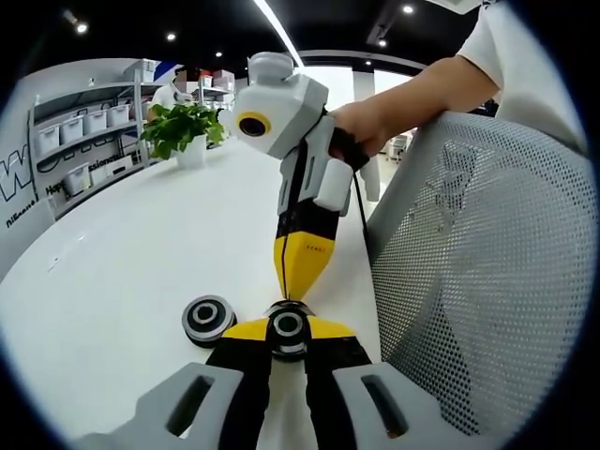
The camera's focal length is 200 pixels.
camera to pixel (286, 323) distance pls
Use a full sentence.
Seen from the camera, pixel (286, 323) lies at a depth of 12.9cm.

So how much further back is pixel (246, 168) than pixel (458, 190), then? Use a full sentence.
The front-to-back separation from pixel (458, 190) back to pixel (246, 168) is 45.7cm.

Quick one: depth of pixel (135, 212)? Use a full sentence.
The range from the camera to pixel (135, 212) is 35.5cm.

Which would the camera see as farther away: pixel (277, 370) or pixel (441, 185)? Use a full sentence.
Checking pixel (277, 370) against pixel (441, 185), the farther from the camera turns out to be pixel (441, 185).

Let me know the depth of the wheel at (287, 326). Use a full sentence.
Seen from the camera, the wheel at (287, 326) lies at a depth of 12.8cm.

